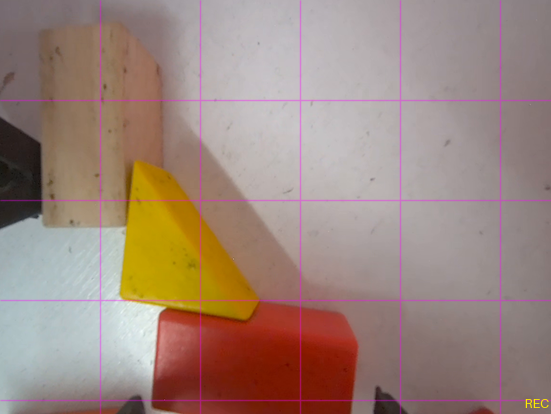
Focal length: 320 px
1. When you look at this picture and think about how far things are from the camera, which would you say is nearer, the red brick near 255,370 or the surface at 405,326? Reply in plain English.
Between the red brick near 255,370 and the surface at 405,326, the lens is nearest to the red brick near 255,370.
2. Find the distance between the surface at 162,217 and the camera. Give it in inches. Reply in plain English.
The z-distance from the camera to the surface at 162,217 is 3.9 in.
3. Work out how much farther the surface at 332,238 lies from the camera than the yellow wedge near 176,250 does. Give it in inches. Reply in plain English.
The additional distance from the camera to the surface at 332,238, beyond the yellow wedge near 176,250, is 0.9 in.
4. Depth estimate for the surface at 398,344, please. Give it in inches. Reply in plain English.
The camera sees the surface at 398,344 at a depth of 4.6 in.
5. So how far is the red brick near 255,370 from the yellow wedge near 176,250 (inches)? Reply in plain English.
Measured point to point, the red brick near 255,370 and the yellow wedge near 176,250 are 1.6 in apart.
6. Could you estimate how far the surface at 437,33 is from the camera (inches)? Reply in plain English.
As far as I can tell, the surface at 437,33 is 4.8 in from the camera.
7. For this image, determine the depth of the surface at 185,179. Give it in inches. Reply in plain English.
The distance from the camera to the surface at 185,179 is 4.9 in.
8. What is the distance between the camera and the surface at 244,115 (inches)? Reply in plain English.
Along the camera's viewing axis, the surface at 244,115 is 4.8 in out.
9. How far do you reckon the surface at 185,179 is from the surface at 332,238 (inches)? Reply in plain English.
The segment joining the surface at 185,179 and the surface at 332,238 has a length of 2.3 in.
